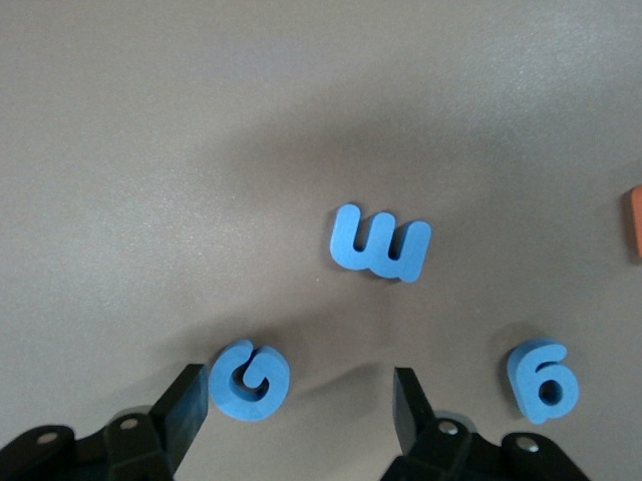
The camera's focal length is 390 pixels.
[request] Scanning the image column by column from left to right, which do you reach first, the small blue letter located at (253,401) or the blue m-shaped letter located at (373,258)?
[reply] The small blue letter.
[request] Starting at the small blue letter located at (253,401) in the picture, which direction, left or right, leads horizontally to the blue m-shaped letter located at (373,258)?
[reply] Right.
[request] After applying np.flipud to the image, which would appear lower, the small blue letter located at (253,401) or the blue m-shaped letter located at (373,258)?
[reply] The blue m-shaped letter.
